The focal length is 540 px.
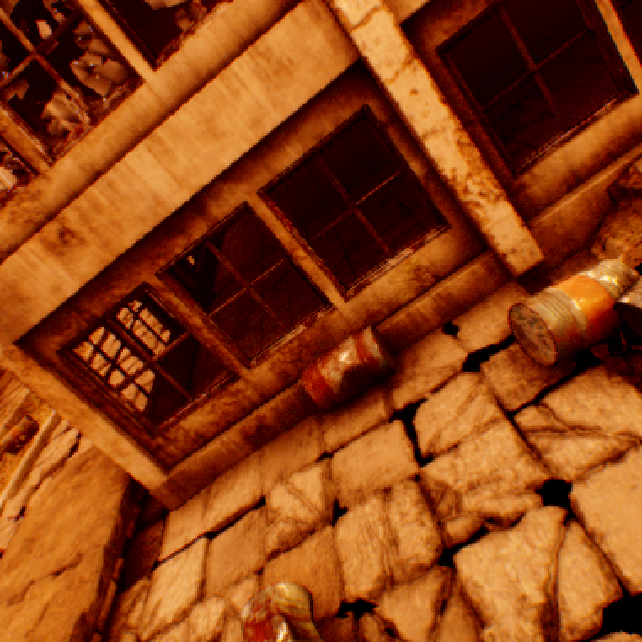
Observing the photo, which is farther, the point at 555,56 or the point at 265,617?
the point at 555,56

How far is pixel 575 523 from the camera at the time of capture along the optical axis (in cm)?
363

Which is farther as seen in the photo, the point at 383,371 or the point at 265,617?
the point at 383,371

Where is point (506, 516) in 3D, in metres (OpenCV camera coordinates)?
(1.27, 1.34, 3.93)

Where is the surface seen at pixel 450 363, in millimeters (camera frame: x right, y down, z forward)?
(1263, 393, 5452)

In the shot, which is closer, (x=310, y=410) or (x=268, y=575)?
(x=268, y=575)

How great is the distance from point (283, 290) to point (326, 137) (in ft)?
12.9

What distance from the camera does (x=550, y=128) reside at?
695 cm

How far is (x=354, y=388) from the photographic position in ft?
18.9

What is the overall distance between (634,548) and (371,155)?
373 inches

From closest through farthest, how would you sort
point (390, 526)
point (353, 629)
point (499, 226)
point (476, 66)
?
point (353, 629) → point (390, 526) → point (499, 226) → point (476, 66)

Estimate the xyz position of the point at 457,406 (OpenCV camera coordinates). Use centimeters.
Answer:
(120, 74, 496)

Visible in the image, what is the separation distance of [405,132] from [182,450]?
4.50 meters

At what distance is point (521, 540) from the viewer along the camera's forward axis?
3.69 meters

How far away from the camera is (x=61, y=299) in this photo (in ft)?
18.0

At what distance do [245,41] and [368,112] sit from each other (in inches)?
52.1

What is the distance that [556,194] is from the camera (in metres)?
5.64

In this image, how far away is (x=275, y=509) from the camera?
5391mm

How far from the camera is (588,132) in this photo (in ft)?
17.6

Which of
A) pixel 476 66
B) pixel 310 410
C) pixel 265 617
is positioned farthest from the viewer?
pixel 476 66

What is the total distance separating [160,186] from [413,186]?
2538 mm

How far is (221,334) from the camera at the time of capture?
6.05m

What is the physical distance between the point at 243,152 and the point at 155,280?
66.0 inches
